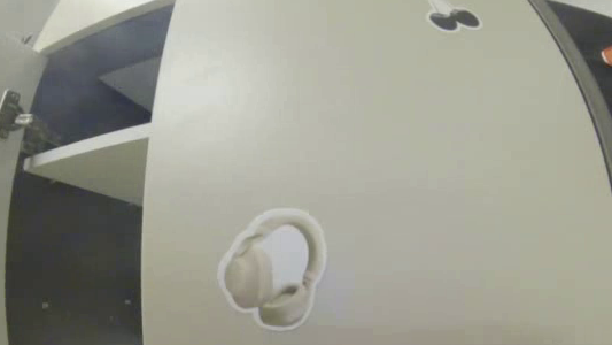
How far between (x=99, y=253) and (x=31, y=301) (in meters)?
0.11

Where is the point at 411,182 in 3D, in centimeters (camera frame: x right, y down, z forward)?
(4.6, 0.4, 15.7)

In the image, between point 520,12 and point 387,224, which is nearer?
point 387,224

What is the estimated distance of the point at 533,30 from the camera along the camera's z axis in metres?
0.19

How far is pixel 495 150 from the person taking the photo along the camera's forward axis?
0.526 ft

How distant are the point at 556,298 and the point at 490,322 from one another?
36mm

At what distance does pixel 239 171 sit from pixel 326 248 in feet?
0.18

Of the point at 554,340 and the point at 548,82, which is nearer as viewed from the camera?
the point at 554,340

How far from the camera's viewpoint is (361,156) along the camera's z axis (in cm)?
16.4

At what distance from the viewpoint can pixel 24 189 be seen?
0.29 m

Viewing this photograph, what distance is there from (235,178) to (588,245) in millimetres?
173

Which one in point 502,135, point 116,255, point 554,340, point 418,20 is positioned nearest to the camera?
point 554,340

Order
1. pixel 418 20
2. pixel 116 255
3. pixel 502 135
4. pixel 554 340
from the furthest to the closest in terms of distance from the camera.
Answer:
pixel 116 255 > pixel 418 20 > pixel 502 135 > pixel 554 340

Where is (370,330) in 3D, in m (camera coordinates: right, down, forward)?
(0.027, 0.071, 0.134)

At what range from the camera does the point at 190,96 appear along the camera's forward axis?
0.620 ft

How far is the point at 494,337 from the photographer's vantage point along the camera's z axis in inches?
4.93

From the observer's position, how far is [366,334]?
0.437 ft

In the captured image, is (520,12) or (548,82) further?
(520,12)

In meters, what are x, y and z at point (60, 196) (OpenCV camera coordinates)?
(-0.266, 0.015, 0.338)

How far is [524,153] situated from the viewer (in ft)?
0.52

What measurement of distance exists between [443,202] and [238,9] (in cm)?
17.7

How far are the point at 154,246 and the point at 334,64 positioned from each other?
5.35 inches

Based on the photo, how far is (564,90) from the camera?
173 millimetres
